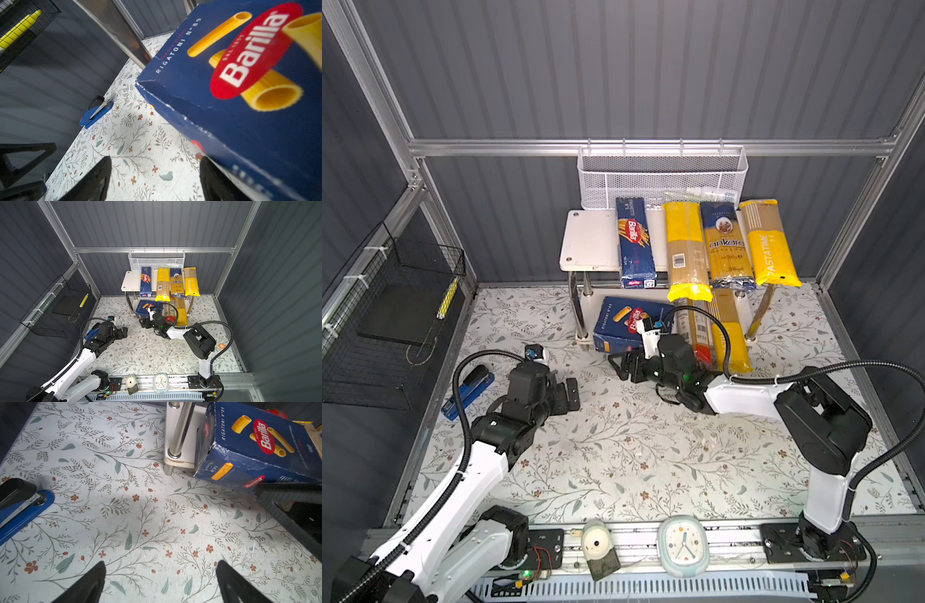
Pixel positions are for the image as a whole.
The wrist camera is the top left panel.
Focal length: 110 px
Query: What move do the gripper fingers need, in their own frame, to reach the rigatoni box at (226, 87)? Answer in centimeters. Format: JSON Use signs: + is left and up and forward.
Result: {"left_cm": -5.0, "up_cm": 5.9, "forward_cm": 1.0}
